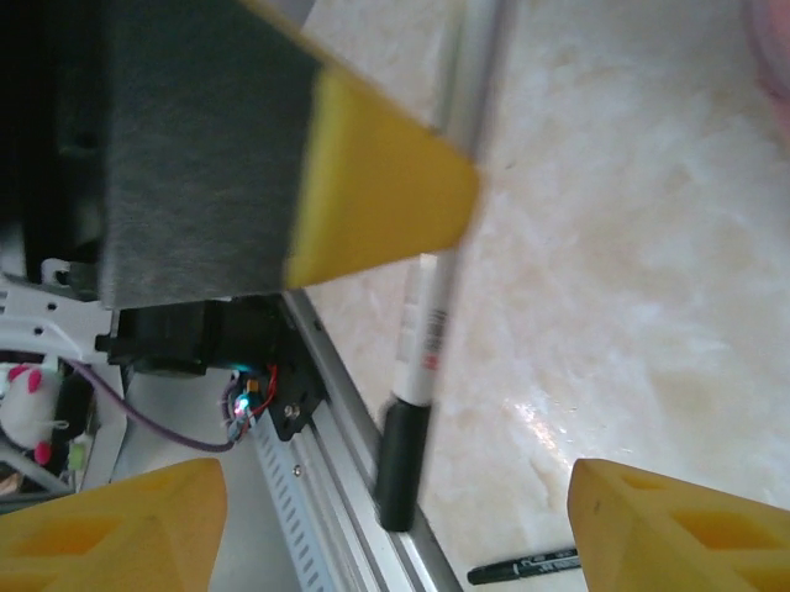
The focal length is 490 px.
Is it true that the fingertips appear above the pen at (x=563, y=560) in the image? Yes.
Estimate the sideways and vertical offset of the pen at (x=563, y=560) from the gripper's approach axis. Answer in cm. It's 8.0 cm to the right and 14.0 cm down in the gripper's frame.
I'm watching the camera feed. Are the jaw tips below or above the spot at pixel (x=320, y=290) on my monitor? The jaw tips appear below the spot at pixel (x=320, y=290) in the shot.
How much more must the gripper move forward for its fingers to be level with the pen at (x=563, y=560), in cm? Around 8.5 cm forward.
